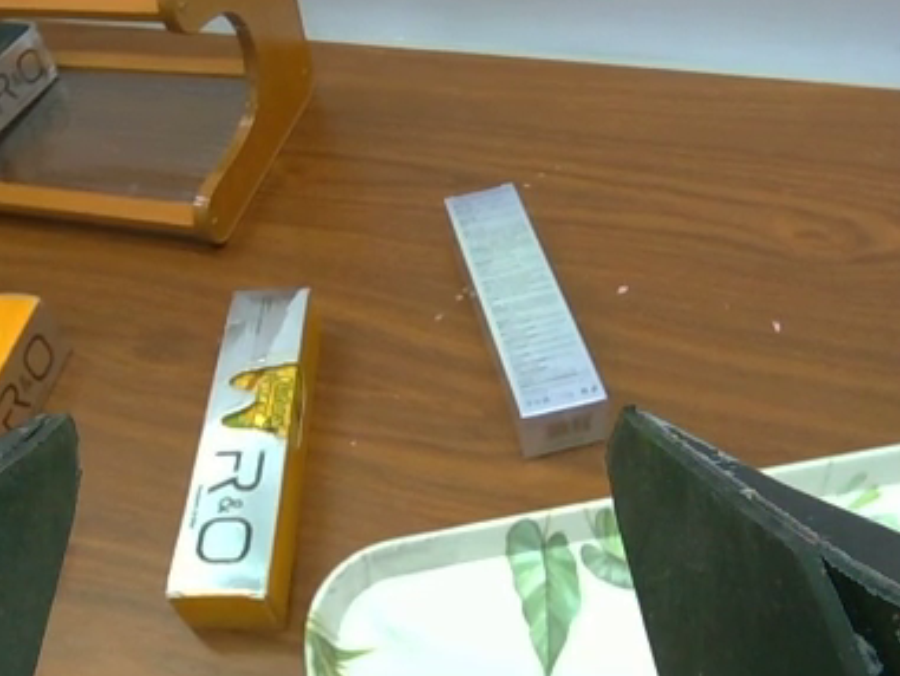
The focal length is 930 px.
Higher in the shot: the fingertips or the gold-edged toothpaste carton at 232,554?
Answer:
The fingertips are higher in the shot.
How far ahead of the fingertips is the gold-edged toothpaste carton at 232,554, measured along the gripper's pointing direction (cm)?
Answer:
Roughly 10.9 cm ahead of the tips.
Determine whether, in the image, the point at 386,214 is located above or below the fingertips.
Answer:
The point at 386,214 appears above the fingertips in the image.
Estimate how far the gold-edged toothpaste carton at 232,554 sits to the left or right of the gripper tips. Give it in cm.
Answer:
It comes to 5.2 cm to the left.
